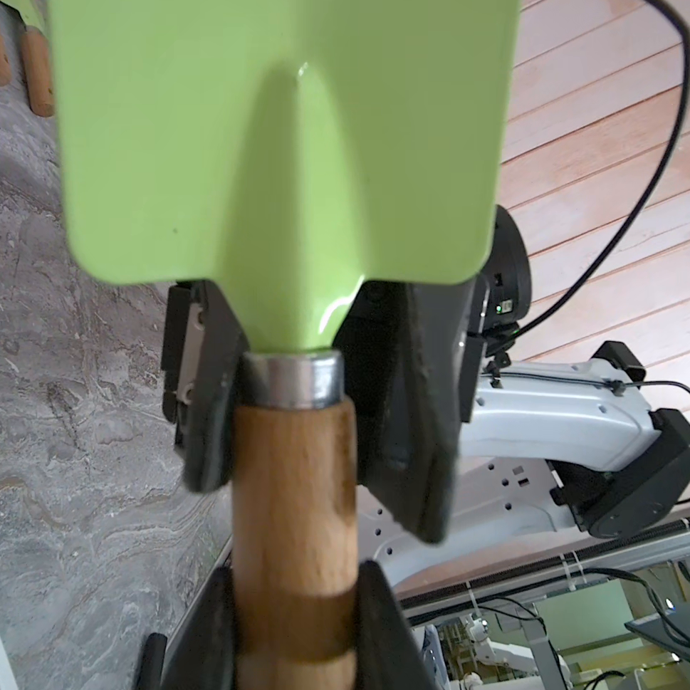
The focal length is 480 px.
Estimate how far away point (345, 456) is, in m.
0.077
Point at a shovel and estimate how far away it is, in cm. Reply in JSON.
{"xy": [283, 20], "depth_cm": 6.3}
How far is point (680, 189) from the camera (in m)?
0.670
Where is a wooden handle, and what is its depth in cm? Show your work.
Location: (293, 447)
Edge pixels: (232, 565), (357, 565)
Size in pixels = 357 − 232 = 125 px
Physical size ≈ 2.0 cm
Depth = focal length × physical size ÷ size in pixels = 480 × 2.0 ÷ 125 = 7.7 cm
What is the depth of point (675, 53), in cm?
65.8
